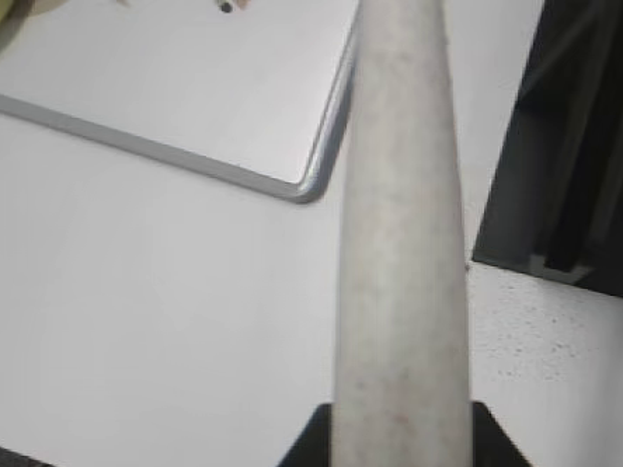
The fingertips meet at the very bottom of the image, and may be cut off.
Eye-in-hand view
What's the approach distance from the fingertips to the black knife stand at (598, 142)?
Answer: 109 mm
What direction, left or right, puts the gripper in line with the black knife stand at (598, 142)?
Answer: Right
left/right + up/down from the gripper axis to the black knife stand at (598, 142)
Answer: 61 mm right / 33 mm up
